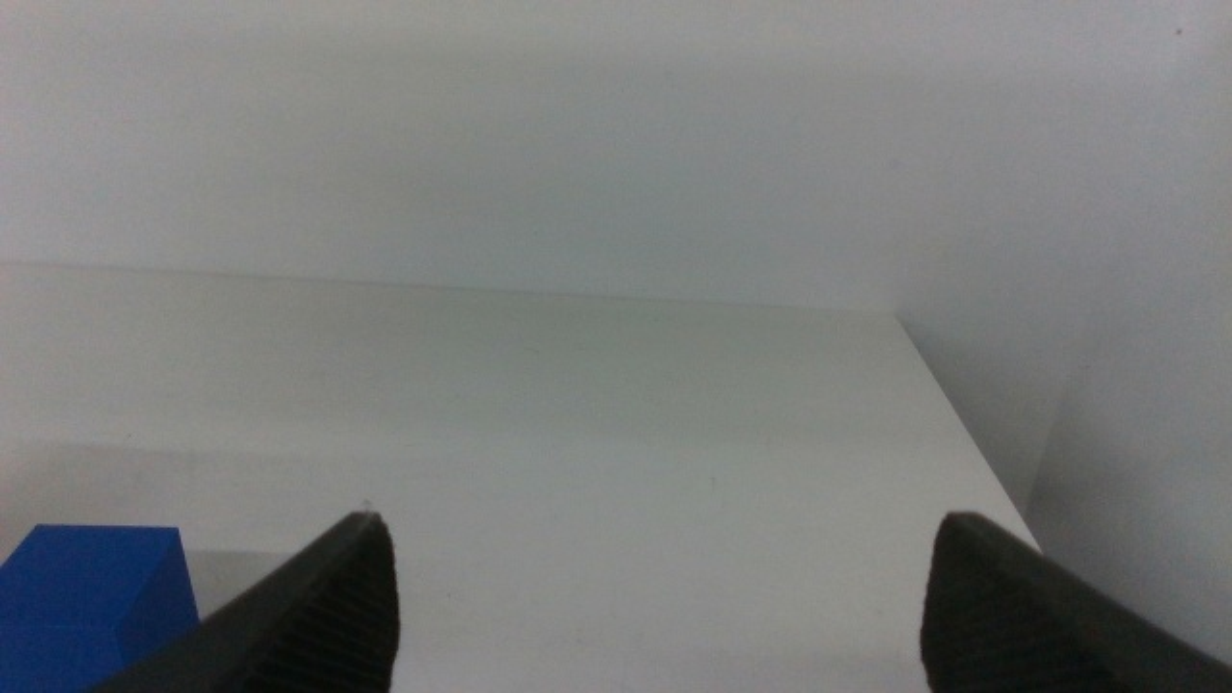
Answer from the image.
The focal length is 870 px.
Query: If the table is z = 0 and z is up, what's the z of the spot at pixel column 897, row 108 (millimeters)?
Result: 155 millimeters
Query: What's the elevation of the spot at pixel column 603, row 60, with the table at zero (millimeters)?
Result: 175 millimeters
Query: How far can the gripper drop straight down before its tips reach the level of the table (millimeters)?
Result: 178 millimeters
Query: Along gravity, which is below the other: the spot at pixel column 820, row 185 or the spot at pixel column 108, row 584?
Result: the spot at pixel column 108, row 584
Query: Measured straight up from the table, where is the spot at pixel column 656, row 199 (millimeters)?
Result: 82 millimeters
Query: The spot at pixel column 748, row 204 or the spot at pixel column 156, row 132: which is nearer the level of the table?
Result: the spot at pixel column 748, row 204
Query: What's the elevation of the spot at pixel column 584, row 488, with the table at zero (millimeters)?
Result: 0 millimeters
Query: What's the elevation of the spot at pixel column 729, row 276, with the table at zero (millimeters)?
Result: 27 millimeters
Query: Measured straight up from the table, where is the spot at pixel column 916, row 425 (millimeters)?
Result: 0 millimeters
